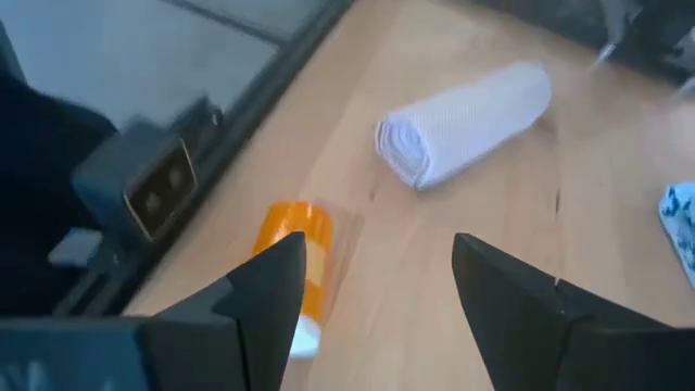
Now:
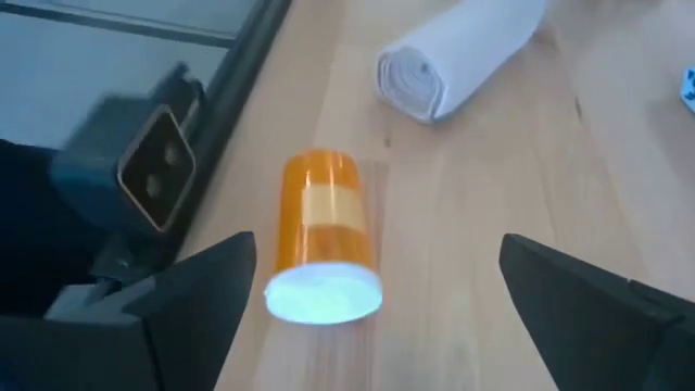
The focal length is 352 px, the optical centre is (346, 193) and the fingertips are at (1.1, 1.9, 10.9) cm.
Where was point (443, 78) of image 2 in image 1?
[430, 153]
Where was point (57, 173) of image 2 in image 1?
[77, 181]
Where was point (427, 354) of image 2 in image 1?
out of view
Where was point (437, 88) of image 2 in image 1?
[425, 159]
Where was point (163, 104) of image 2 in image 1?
[178, 136]
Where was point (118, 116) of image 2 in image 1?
[139, 140]
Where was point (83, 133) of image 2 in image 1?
[107, 150]
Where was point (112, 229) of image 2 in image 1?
[110, 231]
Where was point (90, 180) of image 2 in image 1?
[102, 192]
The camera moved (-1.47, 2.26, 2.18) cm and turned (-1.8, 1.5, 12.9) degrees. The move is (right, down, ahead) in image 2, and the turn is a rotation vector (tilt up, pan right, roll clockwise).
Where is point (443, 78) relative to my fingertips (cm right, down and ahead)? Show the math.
In image 1: (430, 153)
Lens distortion: small
Without the rotation = (430, 153) rotated by (1.8, -1.5, -12.9) degrees = (409, 125)
Shift in y = 125 - 78 = 47 px
Pixels from centre = 125 - 193 = -68 px
Depth = (focal length · move down - pixels from centre · move ahead) / shift = (352 · 2.26 - (-68) · 2.18) / 47 = (795.52 - (-148.24)) / 47 = 943.76 / 47 = 20.1 cm
Right of the camera = (x - centre x) · depth / focal length = (443 - 346) · 20.1 / 352 = 5.5 cm
Down from the camera = (y - centre y) · depth / focal length = (78 - 193) · 20.1 / 352 = -6.6 cm
Offset = (right, down, depth) - fingertips = (5.5, -6.6, 20.1) - (1.1, 1.9, 10.9) = (4.4, -8.5, 9.2) cm
Between the fingers? no
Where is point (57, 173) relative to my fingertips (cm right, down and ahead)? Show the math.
In image 1: (77, 181)
Lens distortion: small
Without the rotation = (77, 181) rotated by (1.8, -1.5, -12.9) degrees = (65, 232)
Shift in y = 232 - 173 = 59 px
Pixels from centre = 232 - 193 = 39 px
Depth = (focal length · move down - pixels from centre · move ahead) / shift = (352 · 2.26 - 39 · 2.18) / 59 = (795.52 - 85.02) / 59 = 710.5 / 59 = 12.0 cm
Right of the camera ≈ -10.0 cm
Down from the camera ≈ -0.7 cm
Offset = (right, down, depth) - fingertips = (-10.0, -0.7, 12.0) - (1.1, 1.9, 10.9) = (-11.1, -2.6, 1.1) cm
Between the fingers? no
